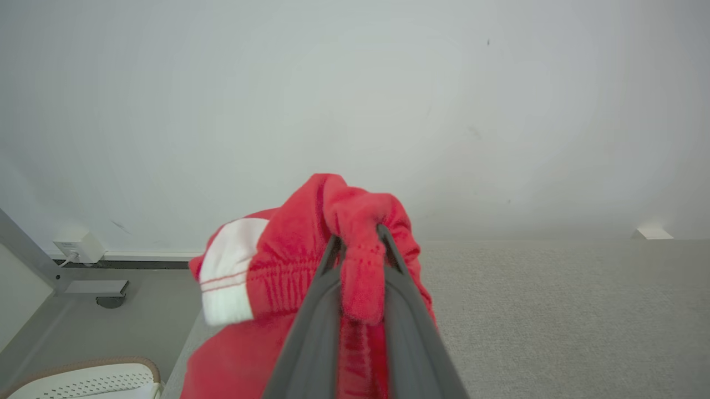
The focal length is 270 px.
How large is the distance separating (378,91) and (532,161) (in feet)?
1.24

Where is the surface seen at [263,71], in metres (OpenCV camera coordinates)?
(-0.158, -0.215, 0.489)

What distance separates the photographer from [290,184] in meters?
0.63

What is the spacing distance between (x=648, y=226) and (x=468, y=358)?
0.84 meters

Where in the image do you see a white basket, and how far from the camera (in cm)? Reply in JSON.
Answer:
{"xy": [83, 380], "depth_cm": 47.2}

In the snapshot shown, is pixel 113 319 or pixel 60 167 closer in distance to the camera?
pixel 60 167

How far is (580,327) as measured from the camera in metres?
0.30

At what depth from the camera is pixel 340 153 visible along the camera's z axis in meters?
0.59

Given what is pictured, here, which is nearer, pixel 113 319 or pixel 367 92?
pixel 367 92

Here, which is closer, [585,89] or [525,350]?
[525,350]

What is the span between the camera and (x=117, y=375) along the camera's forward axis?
48.1 centimetres

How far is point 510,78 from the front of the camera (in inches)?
19.41

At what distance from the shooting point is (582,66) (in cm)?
47.7

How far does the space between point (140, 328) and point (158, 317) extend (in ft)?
0.15

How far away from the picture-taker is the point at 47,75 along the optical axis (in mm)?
491

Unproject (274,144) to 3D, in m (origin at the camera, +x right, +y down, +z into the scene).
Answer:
(-0.162, -0.097, 0.575)

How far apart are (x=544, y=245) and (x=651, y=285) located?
13.4 cm

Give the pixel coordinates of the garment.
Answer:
(265, 271)

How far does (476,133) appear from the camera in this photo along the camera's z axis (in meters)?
0.56
